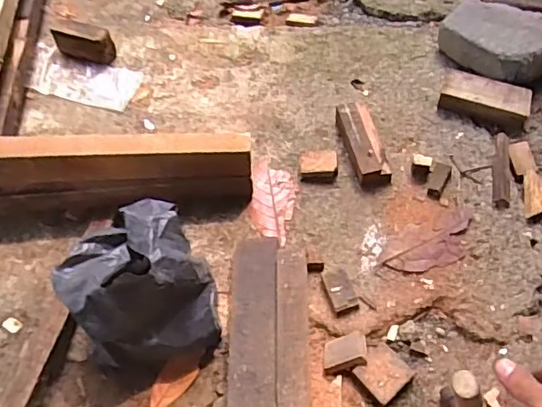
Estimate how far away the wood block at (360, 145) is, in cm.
89.6
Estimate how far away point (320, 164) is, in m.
0.864
